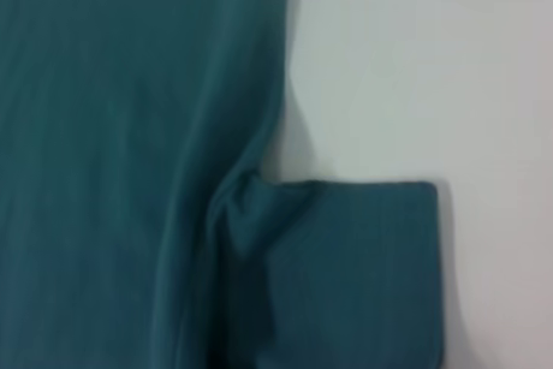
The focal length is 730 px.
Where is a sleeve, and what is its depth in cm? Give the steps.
Location: (328, 297)
Opposite edges: (218, 281), (440, 281)
Apparent span = 440 − 218 = 222 px
True span ≈ 7.9 cm
Depth = focal length × true span / apparent span = 730 × 7.9 / 222 = 26.0 cm
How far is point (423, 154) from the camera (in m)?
0.265
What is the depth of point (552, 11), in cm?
27.1
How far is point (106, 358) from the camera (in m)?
0.282
